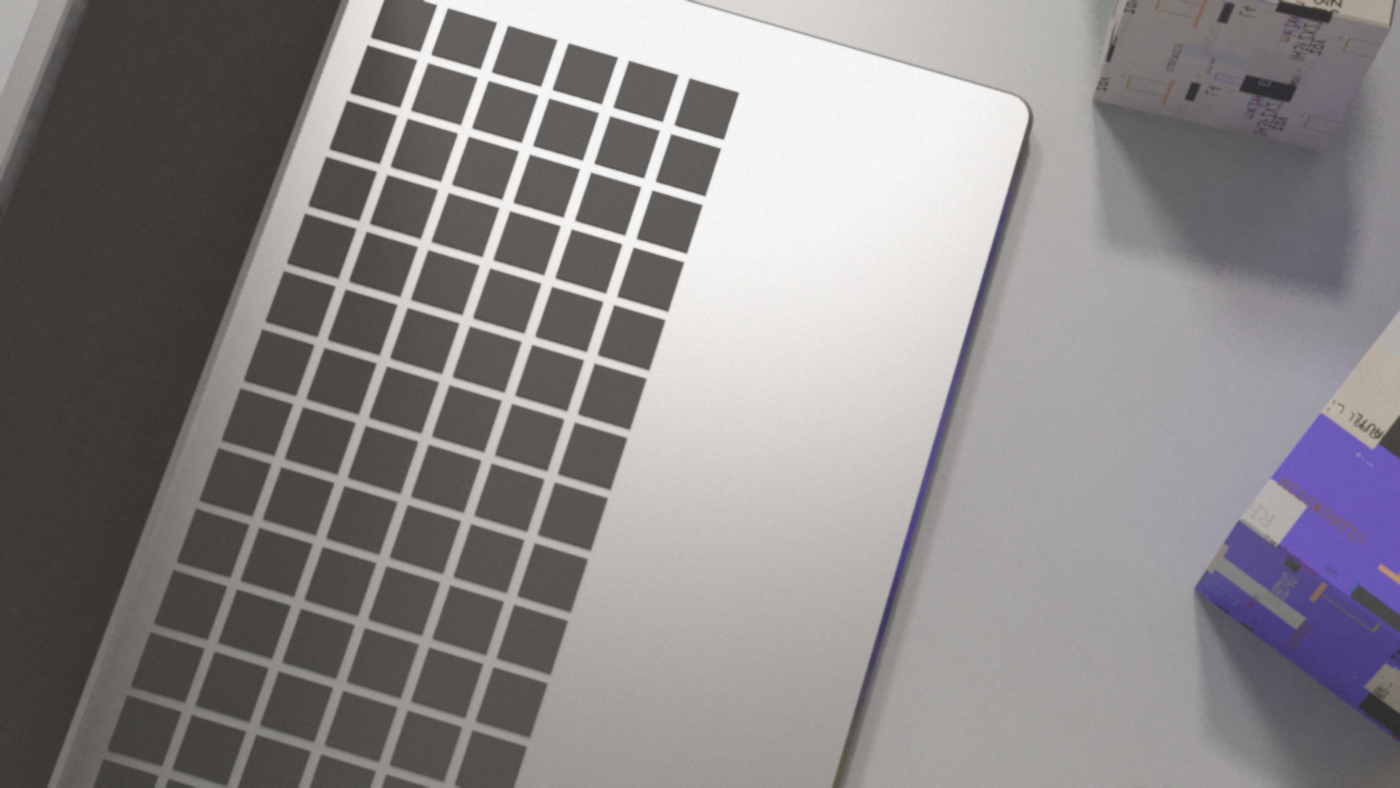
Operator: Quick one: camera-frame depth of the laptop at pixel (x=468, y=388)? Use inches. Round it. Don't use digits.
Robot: thirty-eight inches
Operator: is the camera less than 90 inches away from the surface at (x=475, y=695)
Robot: yes
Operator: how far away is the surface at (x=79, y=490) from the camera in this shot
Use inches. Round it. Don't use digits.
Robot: thirty-five inches
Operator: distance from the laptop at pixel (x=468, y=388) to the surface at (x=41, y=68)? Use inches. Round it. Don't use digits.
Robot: eight inches
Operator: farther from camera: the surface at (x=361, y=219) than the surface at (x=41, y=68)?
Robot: yes
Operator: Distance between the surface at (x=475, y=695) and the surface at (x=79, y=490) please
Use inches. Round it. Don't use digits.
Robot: five inches
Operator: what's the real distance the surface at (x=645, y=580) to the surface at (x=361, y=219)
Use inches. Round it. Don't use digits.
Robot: five inches
